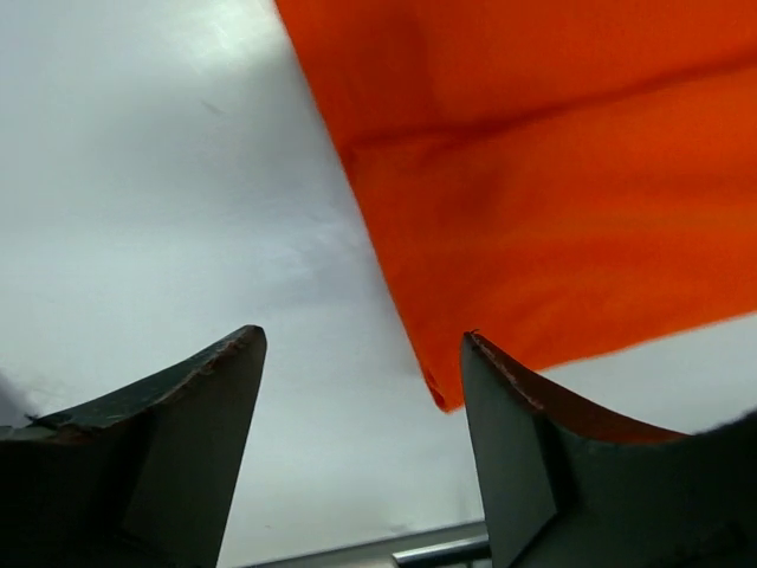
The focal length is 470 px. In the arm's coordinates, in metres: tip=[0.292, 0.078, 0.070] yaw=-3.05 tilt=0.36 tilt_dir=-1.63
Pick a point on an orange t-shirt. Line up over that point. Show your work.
Orange t-shirt: at (568, 178)
Where the gripper would land: (357, 254)
Error right in the image ≈ 0.085 m
Error up in the image ≈ 0.034 m
Image right, in the arm's axes = (cos(yaw), sin(yaw)) = (cos(-3.05), sin(-3.05)) = (-0.996, -0.091)
Image up, in the arm's axes = (-sin(yaw), cos(yaw)) = (0.091, -0.996)
Move = error right × image right + error up × image up = 0.085 × (-0.996, -0.091) + 0.034 × (0.091, -0.996) = (-0.082, -0.042) m
New position = tip + move = (0.292, 0.078) + (-0.082, -0.042) = (0.210, 0.036) m
Distance to move = √((-0.082)² + (-0.042)²) = 0.092 m
Already lined up (within 0.02 m)? 0.092 ≥ 0.02, so no
